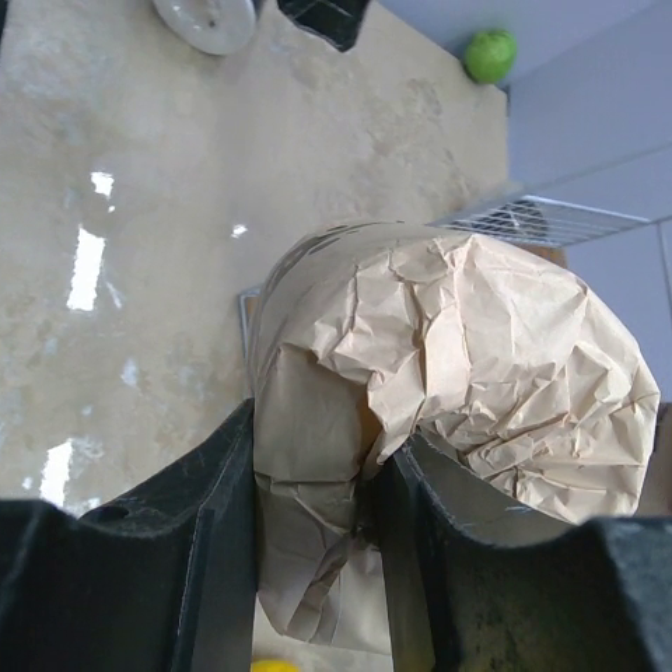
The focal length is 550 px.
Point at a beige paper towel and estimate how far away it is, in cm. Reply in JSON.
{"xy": [394, 329], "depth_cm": 10.9}
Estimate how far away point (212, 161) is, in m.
0.559
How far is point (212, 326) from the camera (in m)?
0.536
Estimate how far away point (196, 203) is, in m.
0.541
